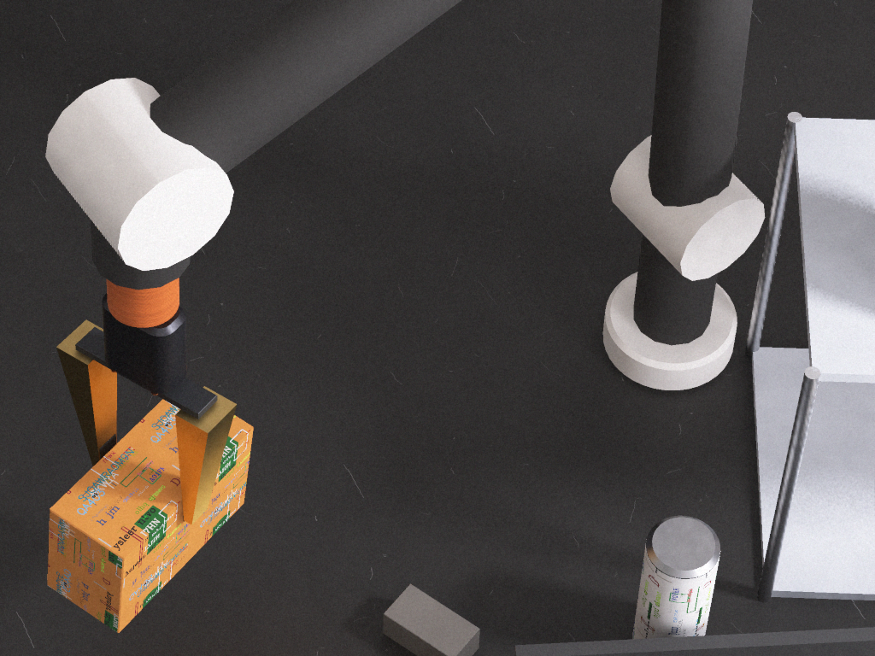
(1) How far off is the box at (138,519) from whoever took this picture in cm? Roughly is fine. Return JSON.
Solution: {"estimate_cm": 177}
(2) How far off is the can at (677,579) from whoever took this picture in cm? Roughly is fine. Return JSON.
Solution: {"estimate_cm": 184}
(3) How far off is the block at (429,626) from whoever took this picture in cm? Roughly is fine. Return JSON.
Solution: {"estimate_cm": 193}
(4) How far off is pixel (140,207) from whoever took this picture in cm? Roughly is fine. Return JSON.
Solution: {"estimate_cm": 155}
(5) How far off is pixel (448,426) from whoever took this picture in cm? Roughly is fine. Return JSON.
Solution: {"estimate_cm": 207}
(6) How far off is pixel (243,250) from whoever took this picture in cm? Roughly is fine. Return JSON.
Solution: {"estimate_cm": 218}
